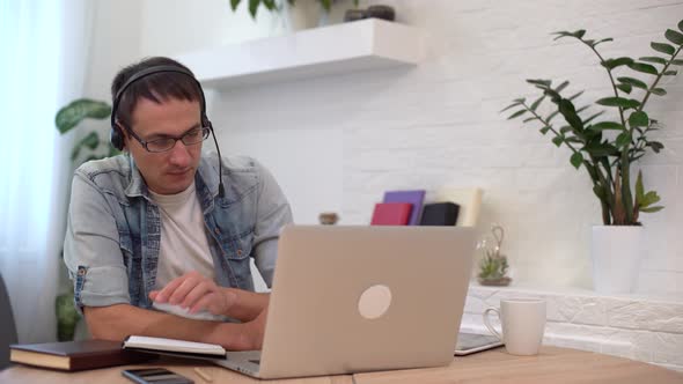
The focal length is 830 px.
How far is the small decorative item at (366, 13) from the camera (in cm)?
353.7
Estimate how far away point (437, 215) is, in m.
3.21
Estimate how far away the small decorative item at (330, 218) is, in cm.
361.7
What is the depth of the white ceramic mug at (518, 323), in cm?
161.4
